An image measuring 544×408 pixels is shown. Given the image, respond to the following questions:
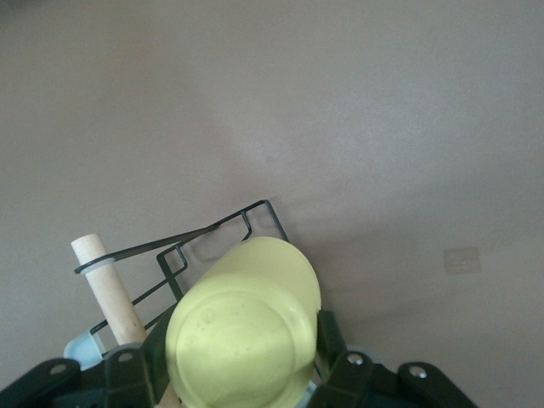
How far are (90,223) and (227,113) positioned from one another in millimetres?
195

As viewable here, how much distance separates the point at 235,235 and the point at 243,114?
12.2cm

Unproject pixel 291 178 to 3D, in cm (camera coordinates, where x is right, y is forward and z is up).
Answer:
(1.6, 32.1, 2.6)

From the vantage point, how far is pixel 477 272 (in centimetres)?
29.3

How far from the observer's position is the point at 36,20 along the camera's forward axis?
0.365 metres

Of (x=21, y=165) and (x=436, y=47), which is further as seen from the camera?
(x=21, y=165)

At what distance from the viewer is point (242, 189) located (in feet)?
1.081

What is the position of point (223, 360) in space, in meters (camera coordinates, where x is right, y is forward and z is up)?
(-0.019, 0.121, -0.058)

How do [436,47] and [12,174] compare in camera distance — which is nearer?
[436,47]

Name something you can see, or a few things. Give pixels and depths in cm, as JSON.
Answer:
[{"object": "yellow cup", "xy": [246, 328], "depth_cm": 12.1}, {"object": "rod", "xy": [106, 290], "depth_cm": 17.1}]

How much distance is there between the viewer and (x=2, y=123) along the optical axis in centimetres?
37.8

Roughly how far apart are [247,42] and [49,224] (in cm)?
29.8

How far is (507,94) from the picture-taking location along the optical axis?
0.929 ft

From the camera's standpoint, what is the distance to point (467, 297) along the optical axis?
29.6 cm

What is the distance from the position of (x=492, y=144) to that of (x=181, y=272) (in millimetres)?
320

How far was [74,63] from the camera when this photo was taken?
358 millimetres

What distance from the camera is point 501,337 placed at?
0.292m

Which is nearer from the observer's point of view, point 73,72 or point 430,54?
point 430,54
